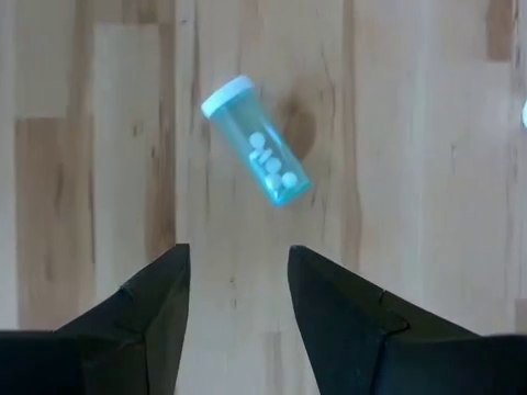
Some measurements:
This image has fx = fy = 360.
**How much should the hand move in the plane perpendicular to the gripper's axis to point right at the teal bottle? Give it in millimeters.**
Right by 13 mm / up by 14 mm

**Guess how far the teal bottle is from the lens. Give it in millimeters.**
Approx. 182 mm

